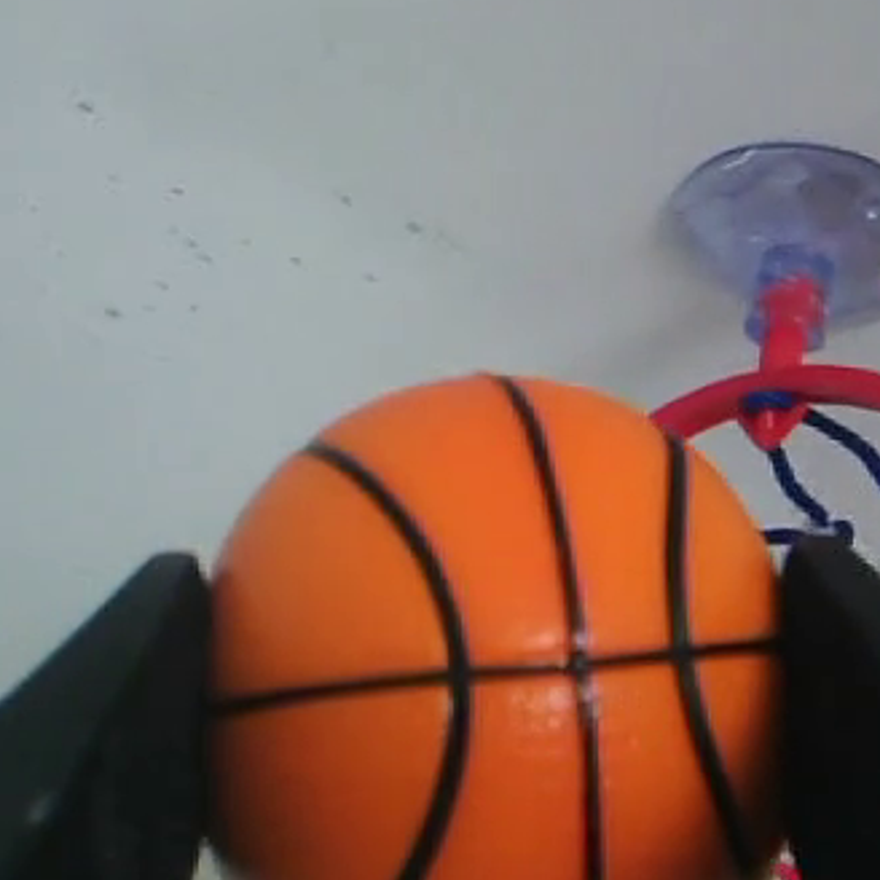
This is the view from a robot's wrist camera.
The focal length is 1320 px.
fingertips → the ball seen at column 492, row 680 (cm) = 2.4
